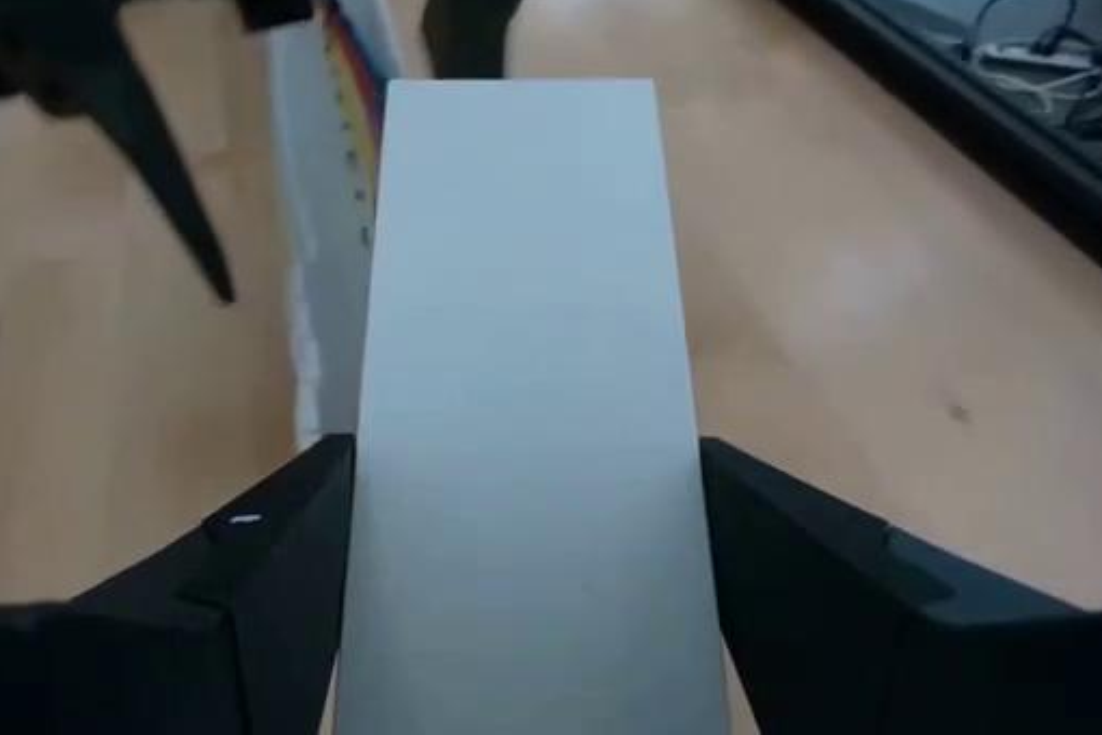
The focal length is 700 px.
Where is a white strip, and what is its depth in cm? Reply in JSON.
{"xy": [532, 625], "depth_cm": 9.3}
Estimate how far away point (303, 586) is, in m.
0.077
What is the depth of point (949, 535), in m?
0.192
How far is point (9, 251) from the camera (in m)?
0.274
